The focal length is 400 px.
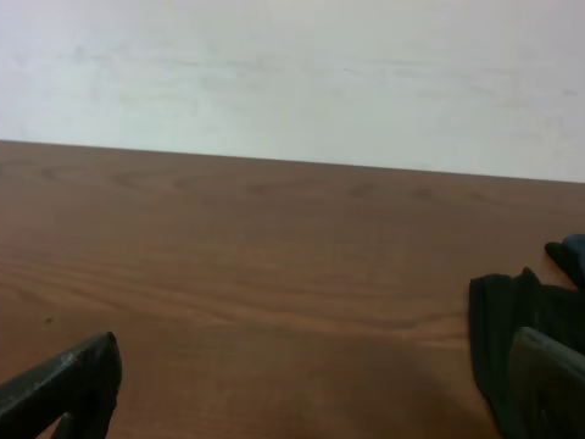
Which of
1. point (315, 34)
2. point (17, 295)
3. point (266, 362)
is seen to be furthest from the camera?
point (315, 34)

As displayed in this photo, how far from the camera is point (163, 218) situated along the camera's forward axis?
18.64 inches

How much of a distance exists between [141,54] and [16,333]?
40.8 cm

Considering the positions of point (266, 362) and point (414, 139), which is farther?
point (414, 139)

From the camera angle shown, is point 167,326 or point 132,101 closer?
point 167,326

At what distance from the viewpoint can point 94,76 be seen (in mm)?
600

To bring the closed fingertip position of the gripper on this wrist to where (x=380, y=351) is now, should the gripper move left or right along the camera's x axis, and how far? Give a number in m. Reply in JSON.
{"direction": "right", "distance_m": 0.064}

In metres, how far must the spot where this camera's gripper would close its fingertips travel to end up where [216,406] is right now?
0.200

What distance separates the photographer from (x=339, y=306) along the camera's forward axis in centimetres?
34.6

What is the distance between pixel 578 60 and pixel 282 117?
388 millimetres

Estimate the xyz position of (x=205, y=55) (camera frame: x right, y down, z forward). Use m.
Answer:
(-0.120, -0.227, 0.552)

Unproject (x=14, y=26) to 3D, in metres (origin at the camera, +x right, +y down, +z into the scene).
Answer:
(-0.401, -0.279, 0.584)

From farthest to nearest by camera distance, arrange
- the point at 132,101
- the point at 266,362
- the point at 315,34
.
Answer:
the point at 132,101 > the point at 315,34 > the point at 266,362

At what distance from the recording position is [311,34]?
1.683ft

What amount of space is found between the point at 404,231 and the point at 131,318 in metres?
0.294

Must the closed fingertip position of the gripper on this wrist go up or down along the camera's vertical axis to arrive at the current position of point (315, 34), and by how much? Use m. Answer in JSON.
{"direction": "up", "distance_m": 0.275}

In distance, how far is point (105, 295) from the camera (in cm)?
36.0

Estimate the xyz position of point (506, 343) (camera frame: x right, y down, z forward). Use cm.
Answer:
(16.3, 9.4, 29.2)

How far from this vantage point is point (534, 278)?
33.9cm

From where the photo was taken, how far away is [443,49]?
493mm

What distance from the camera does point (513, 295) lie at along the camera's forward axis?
12.75 inches

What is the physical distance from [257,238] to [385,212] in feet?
0.533

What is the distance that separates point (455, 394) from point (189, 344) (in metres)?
0.199

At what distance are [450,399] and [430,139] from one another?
38.2 cm

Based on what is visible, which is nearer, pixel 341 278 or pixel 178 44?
pixel 341 278

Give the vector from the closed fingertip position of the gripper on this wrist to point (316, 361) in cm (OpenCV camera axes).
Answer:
(1.4, 7.2, 20.1)

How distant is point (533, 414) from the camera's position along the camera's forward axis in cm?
8.4
